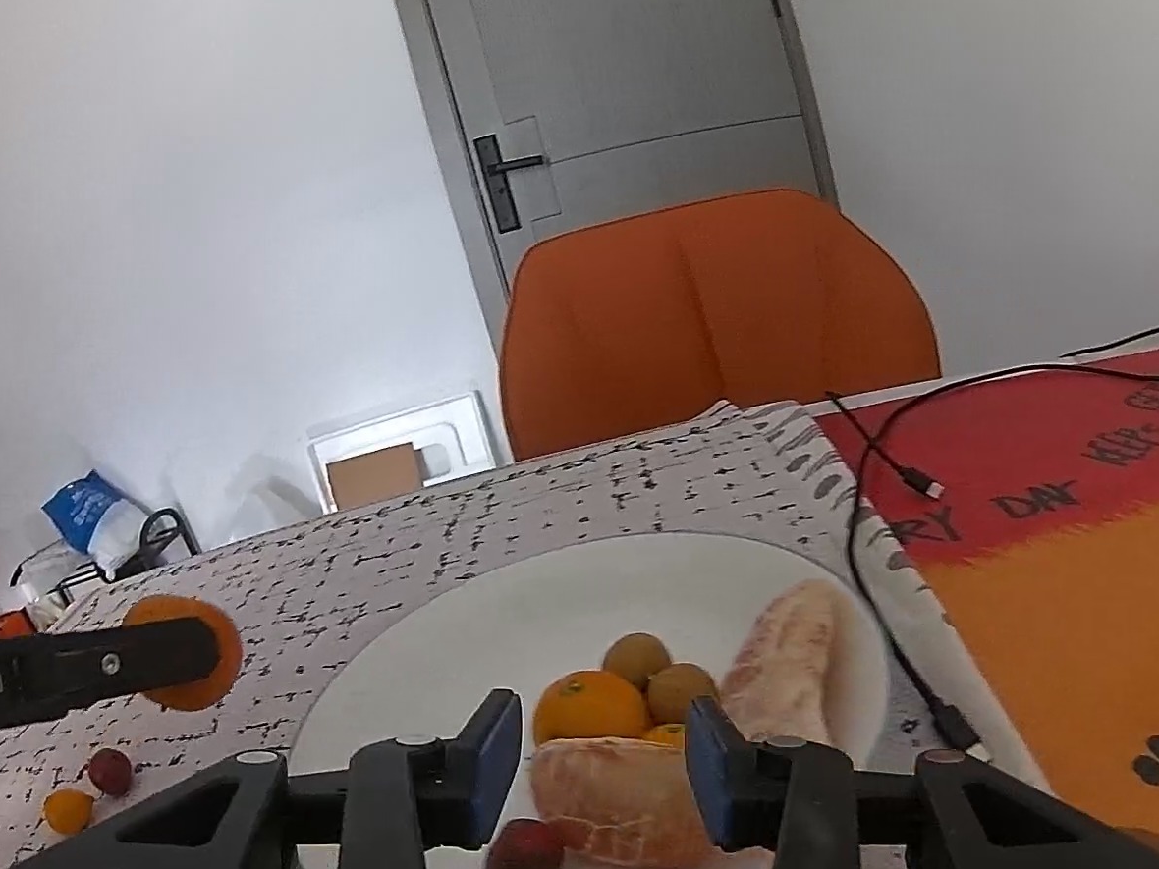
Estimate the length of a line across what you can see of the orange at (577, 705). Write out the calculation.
Actual size ≈ 3.6 cm
Opposite edges: (536, 709), (644, 701)
Apparent size = sqrt((644 - 536)^2 + (709 - 701)^2) = 108 px
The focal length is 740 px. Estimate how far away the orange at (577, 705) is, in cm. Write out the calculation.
Depth = focal length * actual size / apparent size = 740 * 3.6 / 108 = 24.7 cm
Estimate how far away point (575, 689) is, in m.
0.24
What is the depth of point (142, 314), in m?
1.63
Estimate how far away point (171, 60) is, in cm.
133.8
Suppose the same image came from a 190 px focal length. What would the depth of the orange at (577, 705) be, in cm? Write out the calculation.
Depth = focal length * actual size / apparent size = 190 * 3.6 / 108 = 6.3 cm
